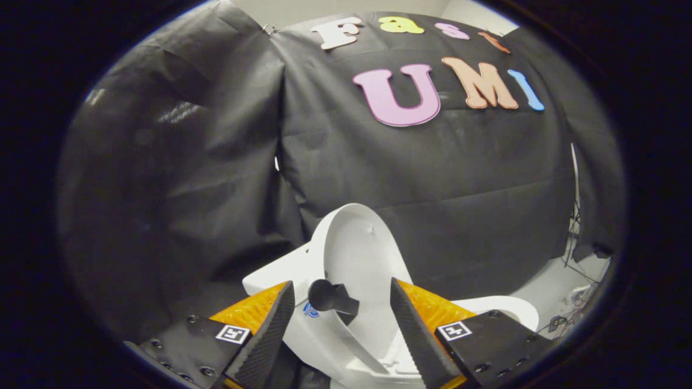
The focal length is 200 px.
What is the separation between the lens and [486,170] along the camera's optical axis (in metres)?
0.575

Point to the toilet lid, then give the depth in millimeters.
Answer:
(357, 248), 396 millimeters

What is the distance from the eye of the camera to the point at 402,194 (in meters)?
0.642

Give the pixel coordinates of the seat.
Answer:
(347, 359)

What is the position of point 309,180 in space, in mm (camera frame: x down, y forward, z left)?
(-58, 667, 126)

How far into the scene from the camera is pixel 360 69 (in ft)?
2.055

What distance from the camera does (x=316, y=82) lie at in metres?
0.672

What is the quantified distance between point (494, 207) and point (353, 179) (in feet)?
1.786

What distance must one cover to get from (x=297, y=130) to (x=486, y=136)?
28.05 inches

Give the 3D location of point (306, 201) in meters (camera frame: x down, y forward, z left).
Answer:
(0.027, 0.657, 0.136)

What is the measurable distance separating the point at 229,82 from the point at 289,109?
11.30 inches

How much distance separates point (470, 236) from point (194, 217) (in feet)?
2.703

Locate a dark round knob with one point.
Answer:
[324, 295]

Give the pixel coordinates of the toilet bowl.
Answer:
(514,311)

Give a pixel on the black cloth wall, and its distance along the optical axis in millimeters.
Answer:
(197, 164), 339 millimeters

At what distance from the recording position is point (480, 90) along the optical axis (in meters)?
0.523

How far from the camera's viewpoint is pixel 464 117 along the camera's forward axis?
1.888 feet

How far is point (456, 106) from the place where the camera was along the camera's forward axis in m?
0.572

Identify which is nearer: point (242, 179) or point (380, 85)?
point (242, 179)

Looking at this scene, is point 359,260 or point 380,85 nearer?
point 359,260

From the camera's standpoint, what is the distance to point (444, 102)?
0.578 m

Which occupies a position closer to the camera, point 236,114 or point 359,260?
point 359,260
